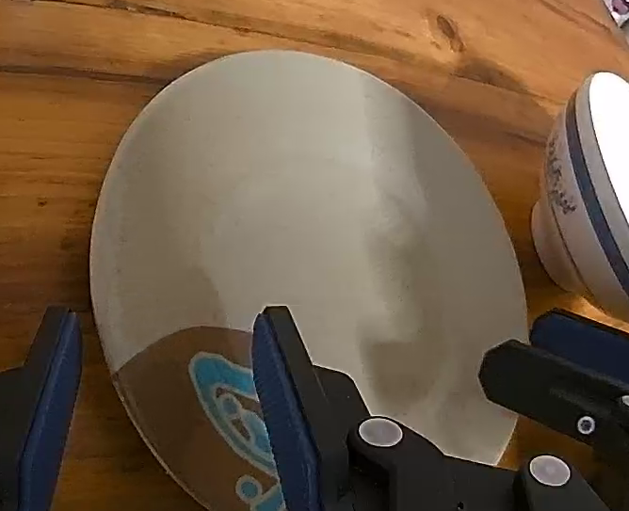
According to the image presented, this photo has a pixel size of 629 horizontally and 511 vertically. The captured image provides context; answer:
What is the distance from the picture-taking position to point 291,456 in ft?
0.297

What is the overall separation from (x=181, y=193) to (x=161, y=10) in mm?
81

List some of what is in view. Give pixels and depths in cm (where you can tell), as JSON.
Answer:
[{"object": "blue-banded bowl", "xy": [628, 206]}, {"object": "grey plate", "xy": [297, 240], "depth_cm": 16.6}]

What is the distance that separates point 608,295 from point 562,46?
23.6 centimetres

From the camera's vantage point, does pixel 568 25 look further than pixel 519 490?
Yes

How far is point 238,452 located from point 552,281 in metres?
0.179

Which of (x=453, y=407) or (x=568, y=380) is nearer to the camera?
(x=568, y=380)

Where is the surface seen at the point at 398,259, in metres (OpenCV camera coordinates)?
(0.027, 0.002, 0.183)

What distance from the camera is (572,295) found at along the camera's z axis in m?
0.257

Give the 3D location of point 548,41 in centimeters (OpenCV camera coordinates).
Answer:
(16.7, -13.5, 35.5)

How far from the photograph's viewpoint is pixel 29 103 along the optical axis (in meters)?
0.145

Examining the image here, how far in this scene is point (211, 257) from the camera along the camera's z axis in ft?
0.484

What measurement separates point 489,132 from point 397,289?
12.3cm

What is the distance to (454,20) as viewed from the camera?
0.290 m

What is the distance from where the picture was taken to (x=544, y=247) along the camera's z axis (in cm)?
23.7

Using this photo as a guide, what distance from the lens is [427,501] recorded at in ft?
0.239

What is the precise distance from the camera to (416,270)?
184 millimetres

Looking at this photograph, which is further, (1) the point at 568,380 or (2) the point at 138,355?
(1) the point at 568,380
